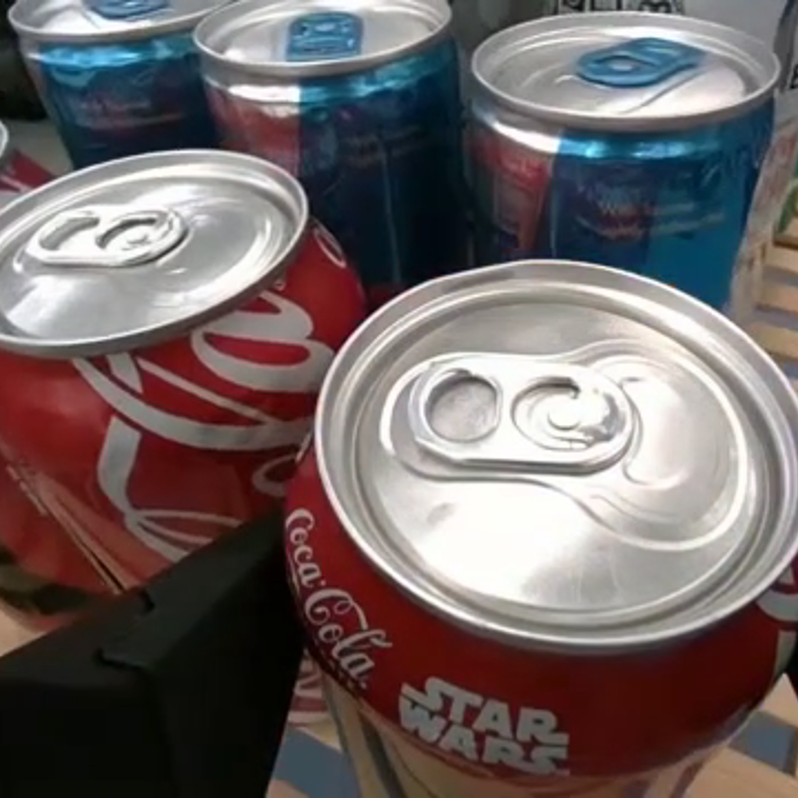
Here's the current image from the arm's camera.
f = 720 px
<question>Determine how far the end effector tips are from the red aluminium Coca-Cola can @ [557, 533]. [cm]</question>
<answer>It measures 3.3 centimeters.</answer>
